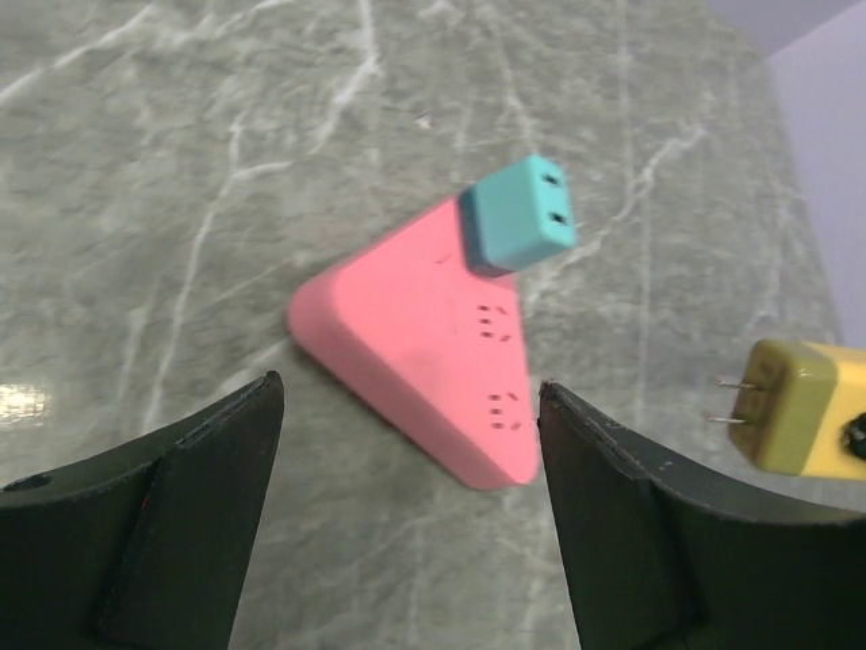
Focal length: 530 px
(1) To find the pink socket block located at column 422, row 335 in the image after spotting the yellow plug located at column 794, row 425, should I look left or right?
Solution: left
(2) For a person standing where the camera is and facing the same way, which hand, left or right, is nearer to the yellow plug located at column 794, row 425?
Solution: right
